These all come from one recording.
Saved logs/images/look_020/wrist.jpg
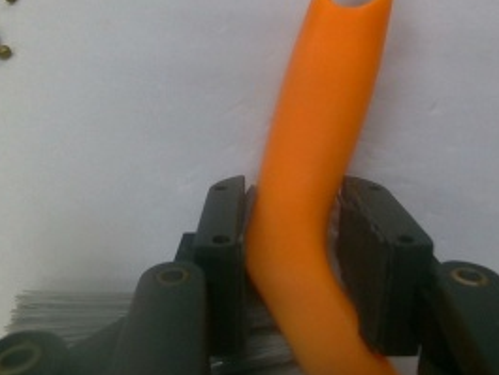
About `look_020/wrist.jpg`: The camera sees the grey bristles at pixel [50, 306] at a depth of 3.9 inches.
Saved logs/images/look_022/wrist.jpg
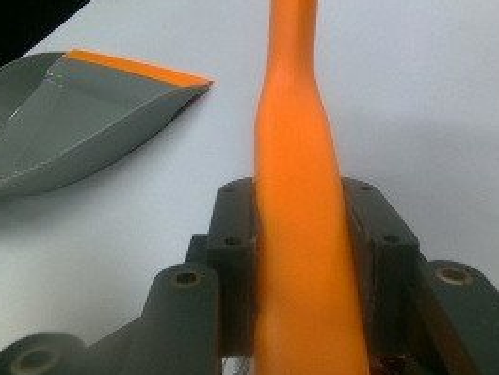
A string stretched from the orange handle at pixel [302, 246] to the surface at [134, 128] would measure 6.7 inches.
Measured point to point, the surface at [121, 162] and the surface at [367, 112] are 5.5 inches apart.
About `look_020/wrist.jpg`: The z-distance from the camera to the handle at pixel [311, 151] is 3.4 inches.
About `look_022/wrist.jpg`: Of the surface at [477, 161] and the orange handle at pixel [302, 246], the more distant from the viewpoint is the surface at [477, 161].
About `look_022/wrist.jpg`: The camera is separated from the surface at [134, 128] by 9.0 inches.
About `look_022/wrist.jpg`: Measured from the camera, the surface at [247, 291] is 3.0 inches away.
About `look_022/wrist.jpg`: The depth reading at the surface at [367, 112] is 7.7 inches.
